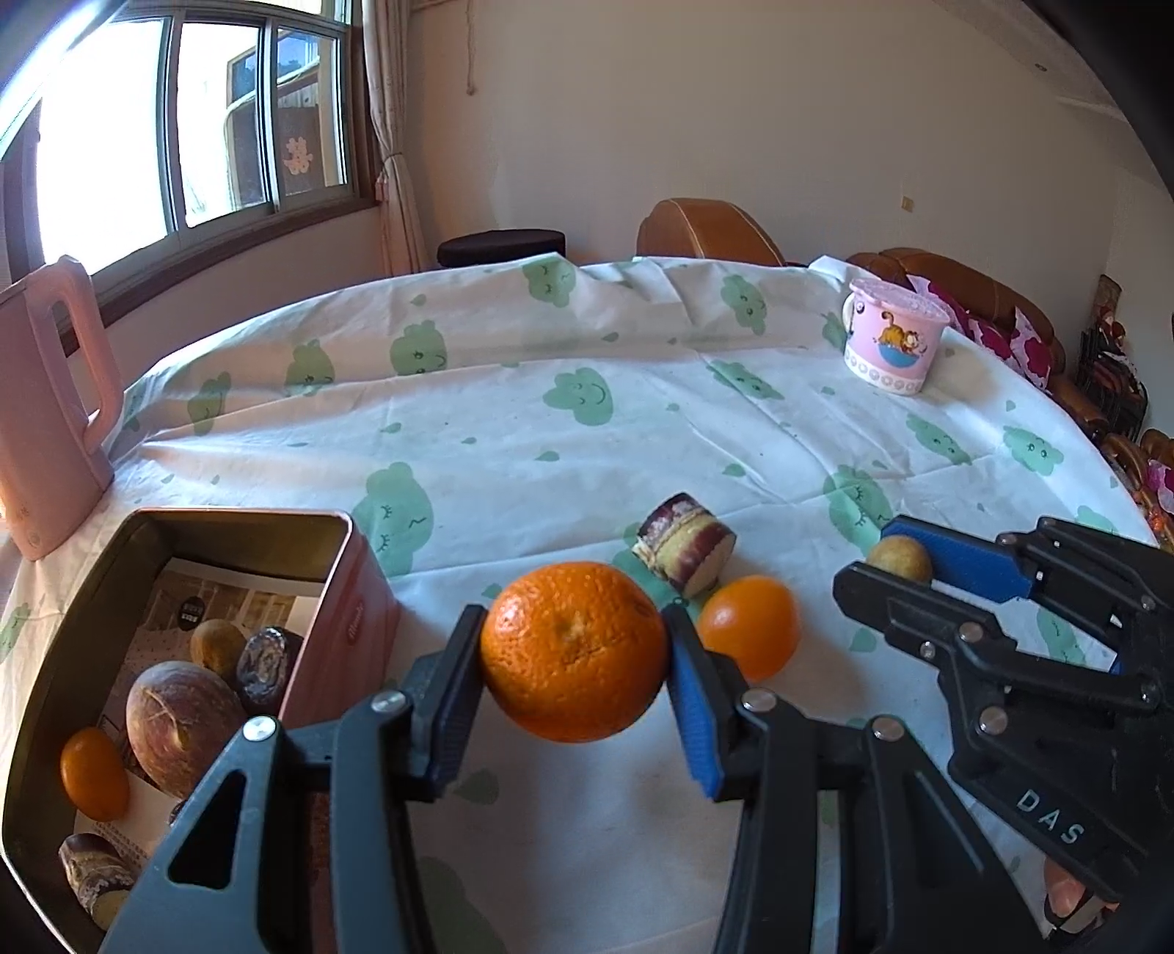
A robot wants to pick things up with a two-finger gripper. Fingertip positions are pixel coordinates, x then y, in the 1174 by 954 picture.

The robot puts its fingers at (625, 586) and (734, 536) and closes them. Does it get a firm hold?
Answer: Yes

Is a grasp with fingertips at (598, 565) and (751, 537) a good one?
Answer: Yes

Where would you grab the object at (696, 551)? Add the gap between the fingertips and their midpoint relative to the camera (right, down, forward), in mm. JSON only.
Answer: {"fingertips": [[613, 605], [740, 524]], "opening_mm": 71, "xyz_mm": [44, 24, 174]}

